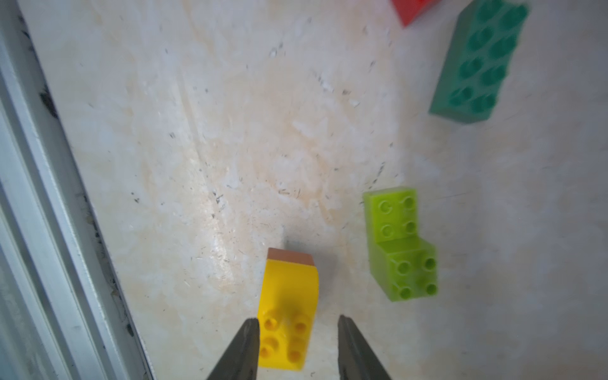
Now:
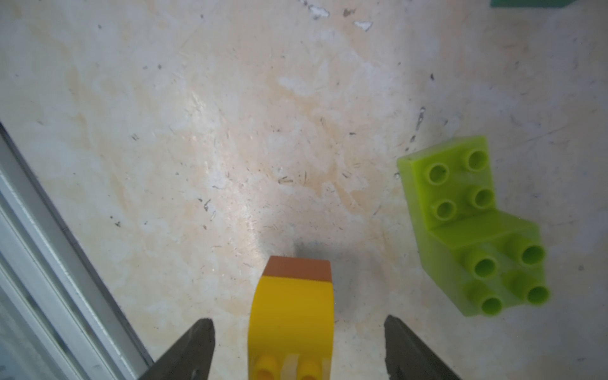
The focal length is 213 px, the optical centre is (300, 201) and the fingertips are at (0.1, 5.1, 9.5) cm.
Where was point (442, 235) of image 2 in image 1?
[383, 247]
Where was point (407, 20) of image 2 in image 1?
[381, 107]
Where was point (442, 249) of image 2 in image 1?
[382, 255]
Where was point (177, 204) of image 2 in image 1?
[194, 194]
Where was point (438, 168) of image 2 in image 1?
[386, 204]
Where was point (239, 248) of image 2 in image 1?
[237, 237]
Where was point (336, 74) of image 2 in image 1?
[331, 128]
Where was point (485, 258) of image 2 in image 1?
[404, 262]
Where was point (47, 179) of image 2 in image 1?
[81, 150]
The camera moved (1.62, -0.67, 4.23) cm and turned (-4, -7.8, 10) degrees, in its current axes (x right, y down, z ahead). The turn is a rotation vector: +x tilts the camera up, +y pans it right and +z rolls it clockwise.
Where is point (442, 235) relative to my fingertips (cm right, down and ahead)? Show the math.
Match in image 1: (383, 247)
Lens distortion: small, but non-square pixels can throw off triangulation
Estimated depth ≈ 9.6 cm
Right of the camera = (x − centre x) × depth / focal length = (442 − 300) × 9.6 / 213 = 6.4 cm
Down from the camera = (y − centre y) × depth / focal length = (235 − 201) × 9.6 / 213 = 1.5 cm
Offset = (right, down, depth) − fingertips = (6.4, 1.5, 9.6) − (0.1, 5.1, 9.5) = (6.3, -3.6, 0.1) cm
Between the fingers? no
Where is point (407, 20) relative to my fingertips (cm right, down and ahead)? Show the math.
Match in image 1: (381, 107)
Lens distortion: small
With the camera's turn undone = (381, 107) rotated by (4, 7.8, -10) degrees = (399, 65)
Shift in y = 65 − 20 = 45 px
Pixels from centre = 65 − 201 = -136 px
Depth = (focal length × move down − pixels from centre × move ahead) / shift = (213 × (-0.67) − (-136) × 4.23) / 45 = (-142.71 − (-575.28)) / 45 = 432.57 / 45 = 9.6 cm
Right of the camera ≈ 4.8 cm
Down from the camera ≈ -7.6 cm
Offset = (right, down, depth) − fingertips = (4.8, -7.6, 9.6) − (0.1, 5.1, 9.5) = (4.7, -12.7, 0.1) cm
Between the fingers? no
